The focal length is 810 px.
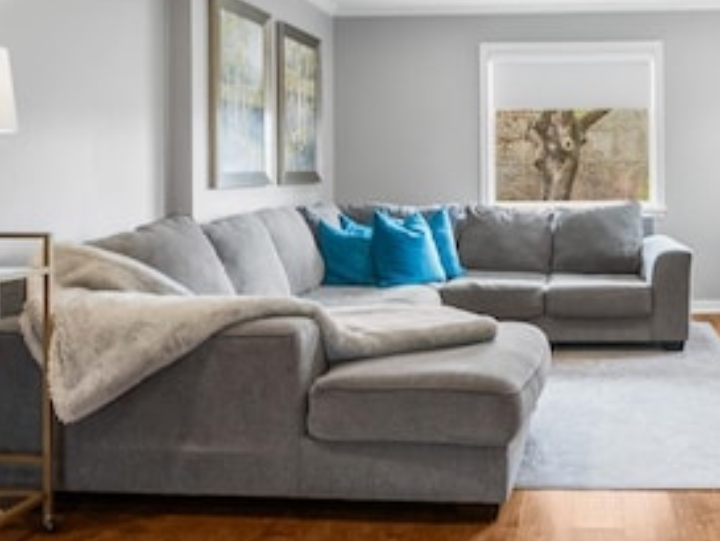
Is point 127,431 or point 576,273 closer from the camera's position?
point 127,431

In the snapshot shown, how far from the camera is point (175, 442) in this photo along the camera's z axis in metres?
2.85

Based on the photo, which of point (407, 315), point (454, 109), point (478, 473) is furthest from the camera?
point (454, 109)

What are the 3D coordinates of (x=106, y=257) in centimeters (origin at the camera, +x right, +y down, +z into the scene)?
(-84, -6, 310)

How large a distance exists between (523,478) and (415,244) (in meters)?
2.30

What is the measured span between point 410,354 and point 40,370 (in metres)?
1.17

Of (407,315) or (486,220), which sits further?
(486,220)

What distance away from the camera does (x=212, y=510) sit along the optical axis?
2.95m

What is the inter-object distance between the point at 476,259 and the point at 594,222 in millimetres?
854

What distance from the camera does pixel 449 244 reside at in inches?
211

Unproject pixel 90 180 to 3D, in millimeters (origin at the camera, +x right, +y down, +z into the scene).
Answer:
(-1095, -398, 3760)

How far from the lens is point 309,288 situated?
4.85 metres

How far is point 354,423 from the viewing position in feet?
8.76

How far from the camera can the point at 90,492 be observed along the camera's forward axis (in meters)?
3.04

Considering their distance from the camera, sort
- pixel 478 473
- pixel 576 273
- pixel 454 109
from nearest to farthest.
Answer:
pixel 478 473, pixel 576 273, pixel 454 109

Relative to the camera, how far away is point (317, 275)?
5021 mm

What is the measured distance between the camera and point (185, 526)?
2.84 m

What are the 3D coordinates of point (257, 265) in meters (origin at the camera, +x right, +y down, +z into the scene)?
(-0.46, -0.04, 4.18)

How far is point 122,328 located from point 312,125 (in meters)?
3.57

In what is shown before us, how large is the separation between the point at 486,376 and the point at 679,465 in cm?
94

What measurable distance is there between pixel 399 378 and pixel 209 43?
256 cm

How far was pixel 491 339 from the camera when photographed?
9.72ft

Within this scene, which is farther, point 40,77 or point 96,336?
point 40,77
